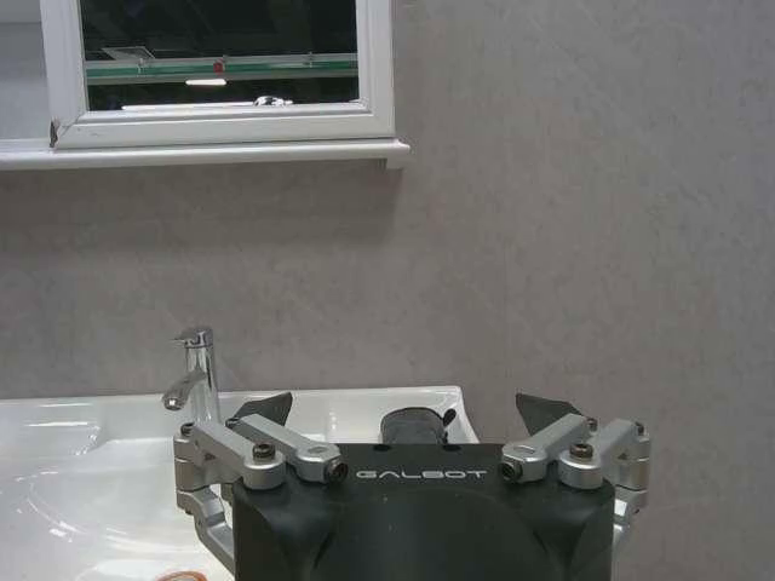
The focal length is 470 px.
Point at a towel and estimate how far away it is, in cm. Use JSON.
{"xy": [412, 424], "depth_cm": 66.6}
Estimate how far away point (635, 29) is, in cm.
76.3
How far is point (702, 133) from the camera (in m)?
0.778
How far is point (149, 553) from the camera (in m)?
0.644
